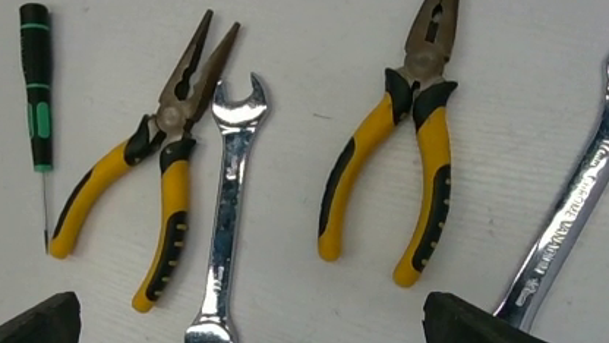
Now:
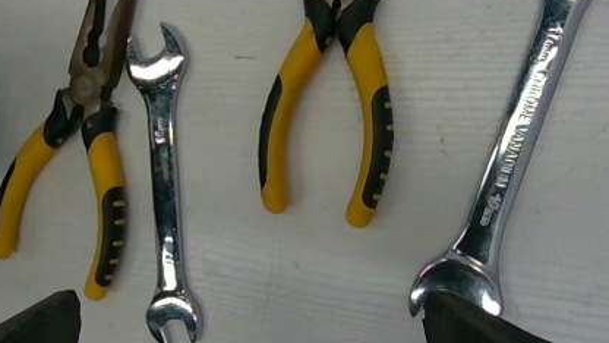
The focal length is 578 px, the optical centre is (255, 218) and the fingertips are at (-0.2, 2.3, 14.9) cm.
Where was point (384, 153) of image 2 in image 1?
[438, 223]
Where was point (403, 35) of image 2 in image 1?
[470, 123]
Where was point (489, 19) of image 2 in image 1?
[550, 123]
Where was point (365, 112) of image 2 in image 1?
[426, 184]
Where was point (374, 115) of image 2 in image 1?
[435, 189]
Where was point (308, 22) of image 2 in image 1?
[387, 96]
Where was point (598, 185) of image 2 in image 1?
out of view
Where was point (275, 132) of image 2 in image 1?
[342, 188]
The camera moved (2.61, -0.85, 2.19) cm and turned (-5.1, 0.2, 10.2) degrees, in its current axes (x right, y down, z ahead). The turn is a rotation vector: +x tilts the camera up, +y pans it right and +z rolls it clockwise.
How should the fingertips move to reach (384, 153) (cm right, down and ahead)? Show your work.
Match in image 1: (438, 223)
Lens distortion: small
Without the rotation = (438, 223) rotated by (5.1, -0.2, -10.2) degrees = (430, 139)
Disparity in x = 430 - 384 = 46 px
Pixels from centre = 430 - 255 = 175 px
Depth = (focal length * move right - pixels from centre * move ahead) / disparity = (578 * 2.61 - 175 * 2.19) / 46 = (1508.58 - 383.25) / 46 = 1125.33 / 46 = 24.5 cm
Right of the camera = (x - centre x) * depth / focal length = (384 - 255) * 24.5 / 578 = 5.5 cm
Down from the camera = (y - centre y) * depth / focal length = (153 - 218) * 24.5 / 578 = -2.8 cm
Offset = (right, down, depth) - fingertips = (5.5, -2.8, 24.5) - (-0.2, 2.3, 14.9) = (5.7, -5.1, 9.6) cm
Between the fingers? no
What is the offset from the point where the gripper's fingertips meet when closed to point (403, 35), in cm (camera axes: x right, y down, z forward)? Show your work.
Match in image 1: (470, 123)
Lens distortion: small
Without the rotation = (470, 123) rotated by (5.1, -0.2, -10.2) degrees = (447, 32)
Disparity in x = 447 - 403 = 44 px
Pixels from centre = 447 - 255 = 192 px
Depth = (focal length * move right - pixels from centre * move ahead) / disparity = (578 * 2.61 - 192 * 2.19) / 44 = (1508.58 - 420.48) / 44 = 1088.1 / 44 = 24.7 cm
Right of the camera = (x - centre x) * depth / focal length = (403 - 255) * 24.7 / 578 = 6.3 cm
Down from the camera = (y - centre y) * depth / focal length = (35 - 218) * 24.7 / 578 = -7.8 cm
Offset = (right, down, depth) - fingertips = (6.3, -7.8, 24.7) - (-0.2, 2.3, 14.9) = (6.5, -10.1, 9.8) cm
Between the fingers? no
